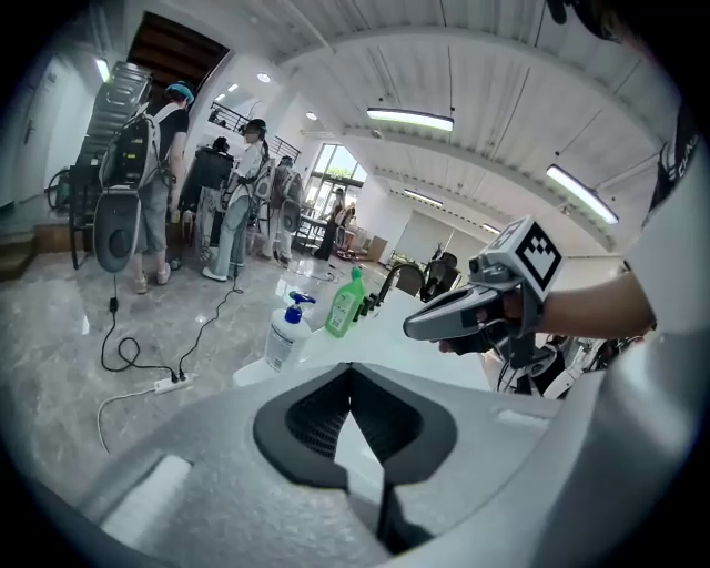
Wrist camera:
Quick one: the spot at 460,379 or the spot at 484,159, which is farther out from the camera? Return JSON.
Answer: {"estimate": "spot at 484,159"}
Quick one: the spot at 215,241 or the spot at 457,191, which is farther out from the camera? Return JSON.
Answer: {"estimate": "spot at 457,191"}
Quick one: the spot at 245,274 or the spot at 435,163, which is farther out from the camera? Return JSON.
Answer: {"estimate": "spot at 435,163"}
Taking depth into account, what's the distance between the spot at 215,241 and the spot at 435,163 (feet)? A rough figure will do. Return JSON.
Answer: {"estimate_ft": 14}
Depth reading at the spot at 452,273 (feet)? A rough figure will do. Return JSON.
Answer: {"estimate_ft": 8}
